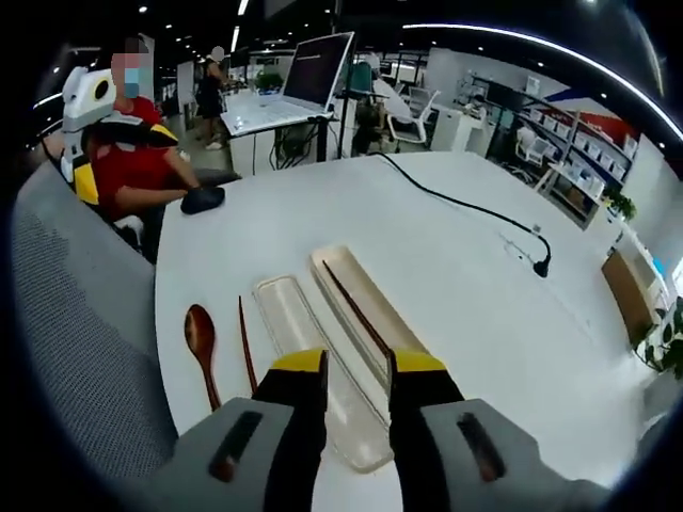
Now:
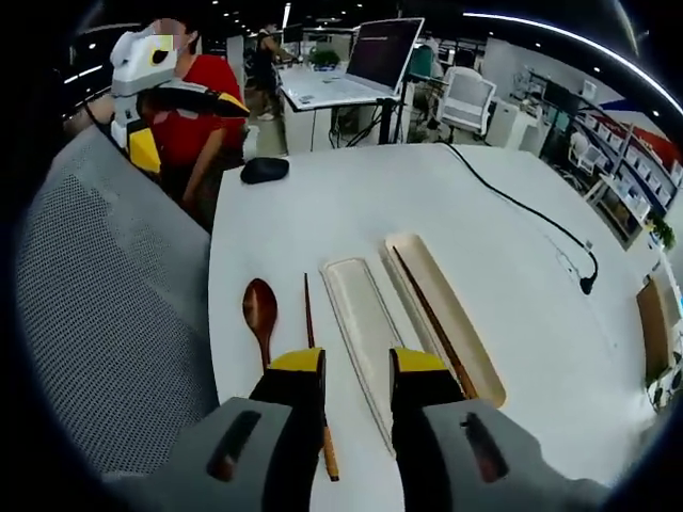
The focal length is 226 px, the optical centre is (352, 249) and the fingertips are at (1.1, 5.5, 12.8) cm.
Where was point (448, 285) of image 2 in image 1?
[381, 293]
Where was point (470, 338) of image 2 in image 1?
[411, 344]
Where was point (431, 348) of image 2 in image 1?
[368, 357]
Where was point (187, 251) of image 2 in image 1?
[134, 284]
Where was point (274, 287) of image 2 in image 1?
[211, 311]
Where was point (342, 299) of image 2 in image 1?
[274, 317]
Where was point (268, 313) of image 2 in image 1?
[207, 336]
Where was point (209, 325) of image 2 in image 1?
[158, 352]
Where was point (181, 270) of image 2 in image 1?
[130, 302]
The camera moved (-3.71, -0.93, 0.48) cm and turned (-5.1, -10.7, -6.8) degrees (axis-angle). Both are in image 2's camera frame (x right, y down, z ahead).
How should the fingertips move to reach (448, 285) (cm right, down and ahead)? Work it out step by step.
Same point in image 1: (381, 293)
Lens distortion: too large to triangulate
Estimated depth: about 24.2 cm
Right of the camera: about 11.1 cm
Down from the camera: about 4.1 cm
From the fingertips = (right, down, depth) - fingertips = (11.1, 4.1, 24.2) - (1.1, 5.5, 12.8) = (10.0, -1.4, 11.4) cm
Would the fingertips close on that exact spot? no
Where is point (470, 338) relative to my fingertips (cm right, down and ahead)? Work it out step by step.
Same point in image 1: (411, 344)
Lens distortion: too large to triangulate
Estimated depth: about 20.6 cm
Right of the camera: about 12.6 cm
Down from the camera: about 9.6 cm
From the fingertips = (right, down, depth) - fingertips = (12.6, 9.6, 20.6) - (1.1, 5.5, 12.8) = (11.5, 4.1, 7.8) cm
Would the fingertips close on that exact spot? no
